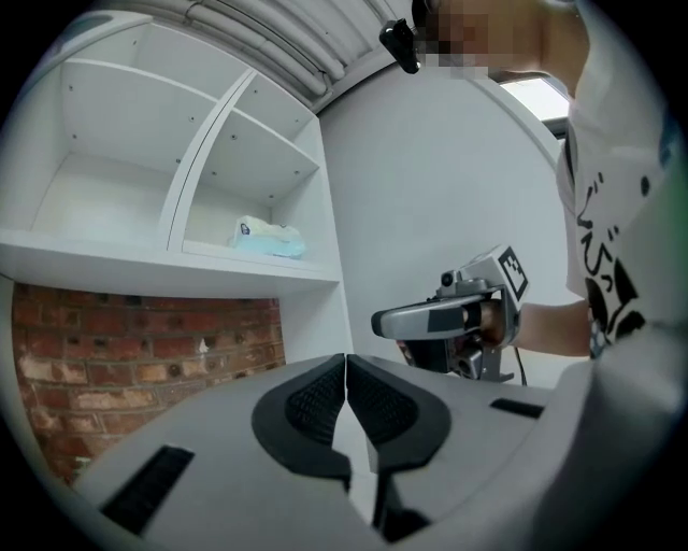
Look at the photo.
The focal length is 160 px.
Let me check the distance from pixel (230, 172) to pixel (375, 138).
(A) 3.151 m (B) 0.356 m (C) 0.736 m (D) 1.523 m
C
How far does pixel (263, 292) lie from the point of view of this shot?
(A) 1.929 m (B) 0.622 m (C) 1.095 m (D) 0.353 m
D
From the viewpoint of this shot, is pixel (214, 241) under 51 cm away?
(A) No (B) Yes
B
